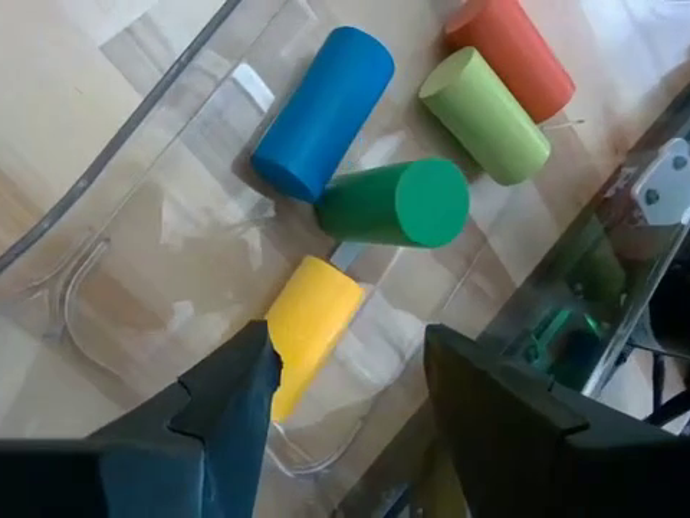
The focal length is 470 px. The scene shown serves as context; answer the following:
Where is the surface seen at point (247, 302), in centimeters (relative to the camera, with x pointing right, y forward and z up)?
(-4.1, 19.4, -1.8)

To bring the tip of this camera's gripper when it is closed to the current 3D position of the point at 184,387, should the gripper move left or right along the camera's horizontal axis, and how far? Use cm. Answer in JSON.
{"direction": "left", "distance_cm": 2.7}

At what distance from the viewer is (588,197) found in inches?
11.13

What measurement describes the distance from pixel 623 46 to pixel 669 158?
0.071m

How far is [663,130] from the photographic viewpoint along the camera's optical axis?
0.959 feet

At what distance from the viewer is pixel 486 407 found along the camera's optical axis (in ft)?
0.257

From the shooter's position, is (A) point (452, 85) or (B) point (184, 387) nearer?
(B) point (184, 387)

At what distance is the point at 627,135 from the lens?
292 mm

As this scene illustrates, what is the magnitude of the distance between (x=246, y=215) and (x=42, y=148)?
7.7cm

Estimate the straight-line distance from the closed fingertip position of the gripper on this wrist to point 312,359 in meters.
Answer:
0.072

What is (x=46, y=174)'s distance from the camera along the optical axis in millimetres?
158

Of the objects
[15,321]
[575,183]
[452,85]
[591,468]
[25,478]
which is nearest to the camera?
[25,478]

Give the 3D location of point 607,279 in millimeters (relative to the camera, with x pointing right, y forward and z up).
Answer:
(127, 238, -10)

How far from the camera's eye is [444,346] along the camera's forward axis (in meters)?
0.093

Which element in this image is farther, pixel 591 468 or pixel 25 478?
pixel 591 468

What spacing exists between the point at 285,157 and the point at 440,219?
2.31 inches

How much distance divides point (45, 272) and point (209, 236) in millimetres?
60

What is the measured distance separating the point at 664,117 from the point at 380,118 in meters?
0.201

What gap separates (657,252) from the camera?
0.228 m

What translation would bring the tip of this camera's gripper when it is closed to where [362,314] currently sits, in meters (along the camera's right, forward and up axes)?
(0.006, 0.112, -0.007)

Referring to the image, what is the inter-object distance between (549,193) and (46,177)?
245 millimetres

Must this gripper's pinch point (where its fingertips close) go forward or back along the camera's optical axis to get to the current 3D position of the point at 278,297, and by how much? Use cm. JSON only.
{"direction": "forward", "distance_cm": 8.0}

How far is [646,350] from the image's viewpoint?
0.233 meters

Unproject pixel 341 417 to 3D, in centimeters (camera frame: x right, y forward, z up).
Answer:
(-0.2, 22.2, -7.5)

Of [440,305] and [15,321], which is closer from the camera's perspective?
[15,321]

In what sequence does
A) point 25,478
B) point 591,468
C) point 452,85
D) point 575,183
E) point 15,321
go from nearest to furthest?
point 25,478 → point 591,468 → point 15,321 → point 452,85 → point 575,183

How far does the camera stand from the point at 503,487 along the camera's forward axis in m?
0.074
